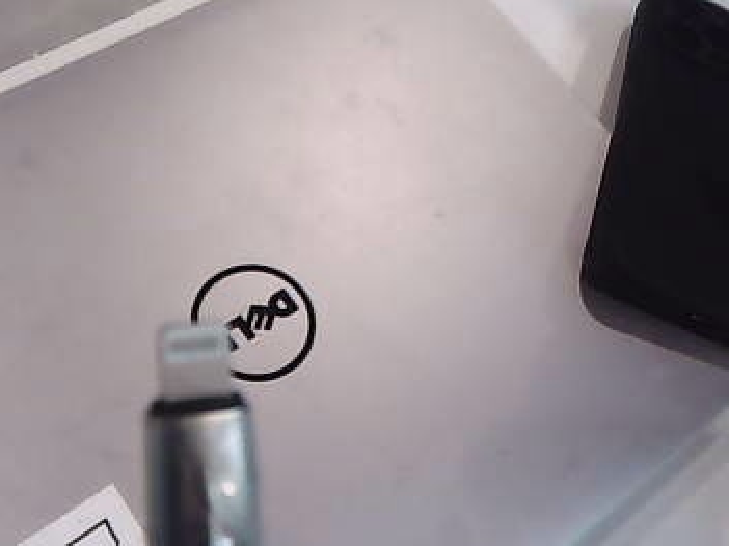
What's the distance from my viewpoint to the surface at (19,15) in centimeters?

116.0 cm

What's the camera's distance to the surface at (262,160) in centimeters?

32.7 cm

closer to camera: the surface at (420,457) or the surface at (686,202)?

The surface at (420,457)

